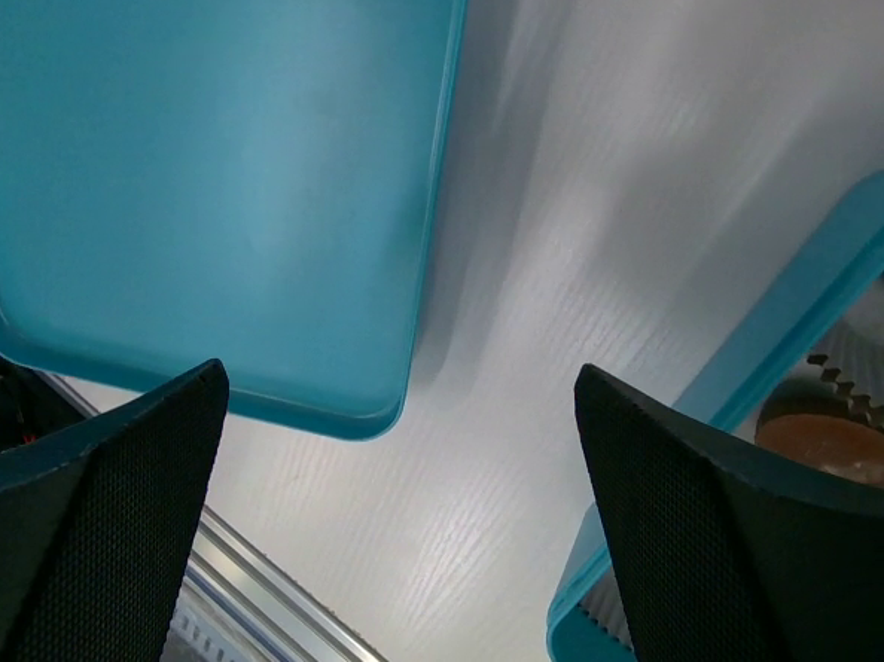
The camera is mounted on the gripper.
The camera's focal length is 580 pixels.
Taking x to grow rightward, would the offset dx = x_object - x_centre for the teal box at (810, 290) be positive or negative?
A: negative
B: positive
B
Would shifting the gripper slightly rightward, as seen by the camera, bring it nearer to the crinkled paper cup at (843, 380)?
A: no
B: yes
B
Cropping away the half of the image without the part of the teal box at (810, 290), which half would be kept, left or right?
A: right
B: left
A
